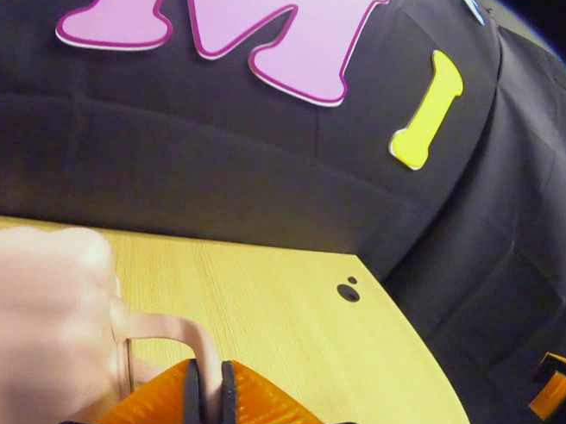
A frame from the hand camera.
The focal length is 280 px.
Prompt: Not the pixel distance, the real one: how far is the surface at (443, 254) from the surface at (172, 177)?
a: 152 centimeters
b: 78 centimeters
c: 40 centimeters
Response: b

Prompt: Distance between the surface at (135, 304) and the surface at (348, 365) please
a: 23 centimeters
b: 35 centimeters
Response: b

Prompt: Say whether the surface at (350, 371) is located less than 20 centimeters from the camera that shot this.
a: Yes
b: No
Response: b

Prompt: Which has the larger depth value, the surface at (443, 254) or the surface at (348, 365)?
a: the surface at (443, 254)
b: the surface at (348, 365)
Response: a

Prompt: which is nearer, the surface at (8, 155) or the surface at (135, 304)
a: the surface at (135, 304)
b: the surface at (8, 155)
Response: b

